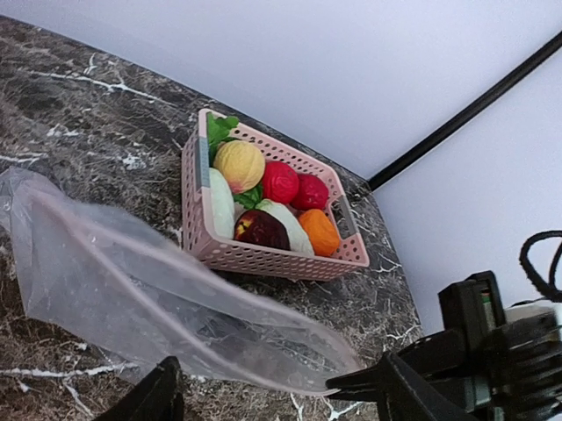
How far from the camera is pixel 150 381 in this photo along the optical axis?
0.069 m

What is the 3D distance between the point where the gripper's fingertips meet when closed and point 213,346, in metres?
0.235

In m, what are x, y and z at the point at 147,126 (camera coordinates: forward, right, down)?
(0.423, -0.193, -0.131)

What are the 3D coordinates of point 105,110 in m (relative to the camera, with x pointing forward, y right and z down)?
(0.379, -0.246, -0.148)

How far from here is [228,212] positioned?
14.32 inches

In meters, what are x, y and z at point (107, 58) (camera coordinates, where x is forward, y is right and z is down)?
(0.436, -0.298, -0.276)

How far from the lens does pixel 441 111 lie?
0.764 m

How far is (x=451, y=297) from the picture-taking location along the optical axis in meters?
0.141

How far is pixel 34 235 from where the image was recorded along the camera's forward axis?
22.3 centimetres

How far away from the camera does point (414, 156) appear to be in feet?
2.884

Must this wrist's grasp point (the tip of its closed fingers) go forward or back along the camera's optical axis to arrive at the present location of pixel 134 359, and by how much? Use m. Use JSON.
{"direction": "forward", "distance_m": 0.153}

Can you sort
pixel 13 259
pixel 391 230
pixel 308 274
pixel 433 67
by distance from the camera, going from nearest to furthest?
pixel 13 259
pixel 308 274
pixel 433 67
pixel 391 230

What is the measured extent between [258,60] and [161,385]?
61.4 centimetres

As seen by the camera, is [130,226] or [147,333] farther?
[130,226]

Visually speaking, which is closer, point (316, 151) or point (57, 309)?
point (57, 309)

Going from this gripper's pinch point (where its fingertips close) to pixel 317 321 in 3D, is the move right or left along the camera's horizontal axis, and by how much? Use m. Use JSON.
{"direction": "right", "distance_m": 0.065}

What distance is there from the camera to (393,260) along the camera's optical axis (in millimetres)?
748

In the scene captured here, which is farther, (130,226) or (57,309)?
(130,226)

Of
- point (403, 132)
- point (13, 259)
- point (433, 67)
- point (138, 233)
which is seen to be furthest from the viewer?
point (403, 132)

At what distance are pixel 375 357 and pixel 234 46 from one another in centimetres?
64.9

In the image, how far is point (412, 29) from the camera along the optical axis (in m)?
0.543

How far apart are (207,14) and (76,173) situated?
371 mm

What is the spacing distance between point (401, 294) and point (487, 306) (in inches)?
24.00

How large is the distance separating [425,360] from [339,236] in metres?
0.384

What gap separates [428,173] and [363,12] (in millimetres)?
542

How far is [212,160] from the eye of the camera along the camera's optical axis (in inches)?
16.84

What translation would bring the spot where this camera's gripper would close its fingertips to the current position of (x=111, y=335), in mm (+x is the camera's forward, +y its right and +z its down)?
(149, -155, 63)
